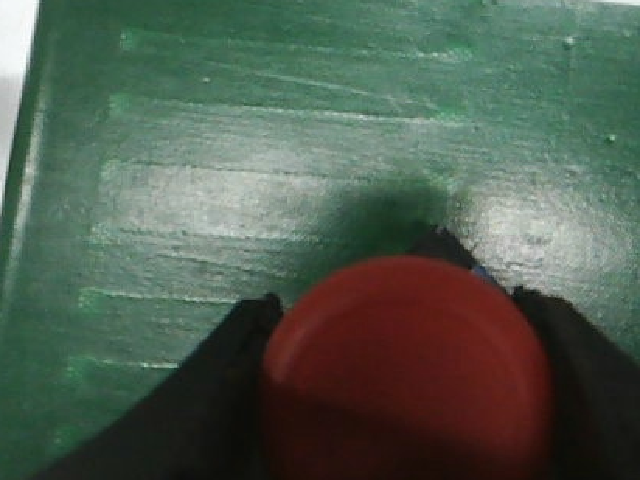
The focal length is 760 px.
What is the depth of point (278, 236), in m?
0.169
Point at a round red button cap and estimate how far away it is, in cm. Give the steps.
Location: (407, 410)
Endpoints: (261, 413), (552, 413)
Size in the image = 552 - 261 = 291 px
Physical size ~ 3.8 cm
Depth = focal length * physical size / size in the image = 760 * 3.8 / 291 = 9.9 cm
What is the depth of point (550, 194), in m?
0.168
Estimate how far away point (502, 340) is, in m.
0.099
